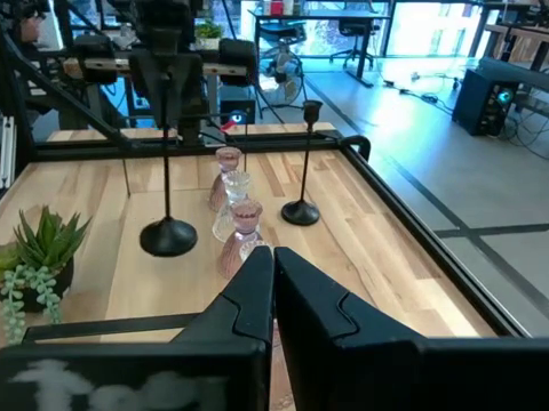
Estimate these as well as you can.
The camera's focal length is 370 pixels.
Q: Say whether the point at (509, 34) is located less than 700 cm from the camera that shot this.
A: Yes.
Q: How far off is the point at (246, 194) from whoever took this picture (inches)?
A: 19.7
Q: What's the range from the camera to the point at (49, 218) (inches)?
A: 16.8
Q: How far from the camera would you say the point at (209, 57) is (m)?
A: 0.390
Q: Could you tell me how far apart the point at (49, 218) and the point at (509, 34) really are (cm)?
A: 388.2
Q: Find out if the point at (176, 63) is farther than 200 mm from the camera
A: Yes.
